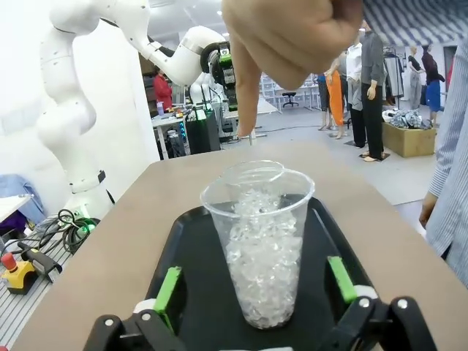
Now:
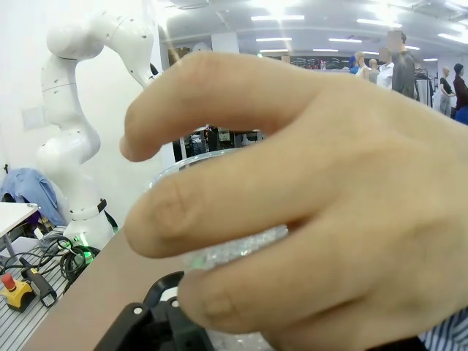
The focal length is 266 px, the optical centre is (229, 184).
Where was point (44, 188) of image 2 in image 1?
[28, 191]
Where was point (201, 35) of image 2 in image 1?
[168, 34]
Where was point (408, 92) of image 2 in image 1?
[378, 68]
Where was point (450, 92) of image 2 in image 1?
[419, 69]
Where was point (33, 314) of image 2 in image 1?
[37, 294]
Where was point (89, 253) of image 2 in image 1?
[92, 225]
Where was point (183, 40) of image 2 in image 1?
hidden
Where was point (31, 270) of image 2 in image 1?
[31, 250]
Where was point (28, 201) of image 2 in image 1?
hidden
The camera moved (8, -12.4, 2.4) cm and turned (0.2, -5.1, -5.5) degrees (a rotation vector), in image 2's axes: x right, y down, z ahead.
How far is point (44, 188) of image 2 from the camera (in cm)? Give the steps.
Match in image 1: (28, 191)
Lens distortion: too large to triangulate
Estimated depth ≈ 201.5 cm
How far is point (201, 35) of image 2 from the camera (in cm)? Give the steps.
Match in image 1: (168, 34)
Lens distortion: too large to triangulate
Estimated depth ≈ 511.1 cm
